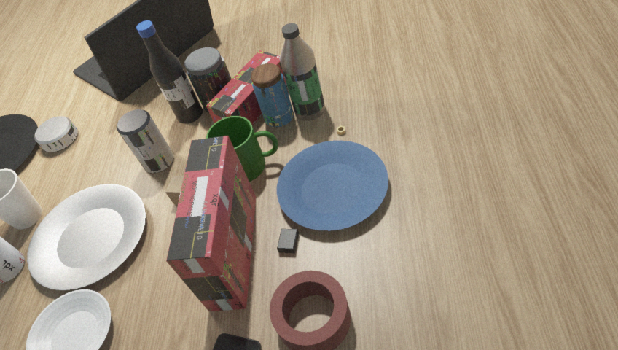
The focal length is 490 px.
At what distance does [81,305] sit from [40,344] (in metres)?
0.08

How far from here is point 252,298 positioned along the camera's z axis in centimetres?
77.4

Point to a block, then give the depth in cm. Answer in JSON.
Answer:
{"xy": [288, 240], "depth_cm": 81.1}

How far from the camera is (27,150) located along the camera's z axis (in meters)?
1.08

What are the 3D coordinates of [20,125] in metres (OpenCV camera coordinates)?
(-0.682, -0.118, 1.149)

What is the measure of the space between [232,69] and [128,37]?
0.23 metres

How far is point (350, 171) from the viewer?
35.13 inches

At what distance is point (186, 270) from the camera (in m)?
0.67

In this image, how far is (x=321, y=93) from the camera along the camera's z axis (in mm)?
973

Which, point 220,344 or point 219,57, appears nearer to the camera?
point 220,344

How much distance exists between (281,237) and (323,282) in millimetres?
133

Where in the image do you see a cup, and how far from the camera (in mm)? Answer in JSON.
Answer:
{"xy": [17, 202], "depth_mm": 905}

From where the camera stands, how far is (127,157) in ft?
3.38

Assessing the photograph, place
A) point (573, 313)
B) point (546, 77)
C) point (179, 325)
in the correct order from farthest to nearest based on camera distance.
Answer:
point (546, 77), point (179, 325), point (573, 313)

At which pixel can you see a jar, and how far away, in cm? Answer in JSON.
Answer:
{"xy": [272, 95], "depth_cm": 92.9}

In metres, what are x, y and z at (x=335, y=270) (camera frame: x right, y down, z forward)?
(0.043, 0.152, 0.779)

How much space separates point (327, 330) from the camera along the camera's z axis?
0.67 m

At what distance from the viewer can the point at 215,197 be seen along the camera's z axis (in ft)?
2.28

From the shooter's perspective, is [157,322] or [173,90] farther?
[173,90]

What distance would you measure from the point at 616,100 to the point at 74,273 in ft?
3.35
